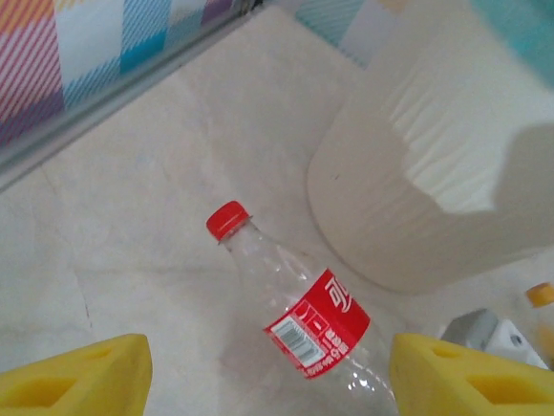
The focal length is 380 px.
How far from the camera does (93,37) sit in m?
0.382

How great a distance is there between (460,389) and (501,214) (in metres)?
0.232

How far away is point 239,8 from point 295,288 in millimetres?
544

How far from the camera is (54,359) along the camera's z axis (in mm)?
75

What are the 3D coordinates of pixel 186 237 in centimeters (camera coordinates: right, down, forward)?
(-8.4, 2.7, 34.6)

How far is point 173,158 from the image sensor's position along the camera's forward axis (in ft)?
1.258

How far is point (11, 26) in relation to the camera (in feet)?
0.964

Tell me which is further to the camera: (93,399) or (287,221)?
(287,221)

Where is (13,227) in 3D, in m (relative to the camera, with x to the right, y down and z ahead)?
(-0.213, 0.015, 0.295)

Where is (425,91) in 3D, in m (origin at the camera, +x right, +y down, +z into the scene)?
(0.099, -0.078, 0.252)

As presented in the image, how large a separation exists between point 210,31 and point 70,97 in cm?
25.7

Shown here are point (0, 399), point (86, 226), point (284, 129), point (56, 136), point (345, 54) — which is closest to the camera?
point (0, 399)

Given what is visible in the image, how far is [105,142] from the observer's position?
364mm

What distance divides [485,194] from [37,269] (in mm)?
334

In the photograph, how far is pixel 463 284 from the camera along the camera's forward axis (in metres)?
0.448

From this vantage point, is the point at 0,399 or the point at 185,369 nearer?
the point at 0,399

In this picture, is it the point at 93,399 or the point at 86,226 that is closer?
the point at 93,399

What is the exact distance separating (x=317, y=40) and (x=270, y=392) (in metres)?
0.509

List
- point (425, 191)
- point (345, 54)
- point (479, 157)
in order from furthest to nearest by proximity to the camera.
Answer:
point (345, 54)
point (425, 191)
point (479, 157)

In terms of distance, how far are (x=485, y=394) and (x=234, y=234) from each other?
8.32 inches

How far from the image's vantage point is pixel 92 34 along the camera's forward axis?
0.380 meters

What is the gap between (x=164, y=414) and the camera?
27.1cm

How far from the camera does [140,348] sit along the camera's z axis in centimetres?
8.5
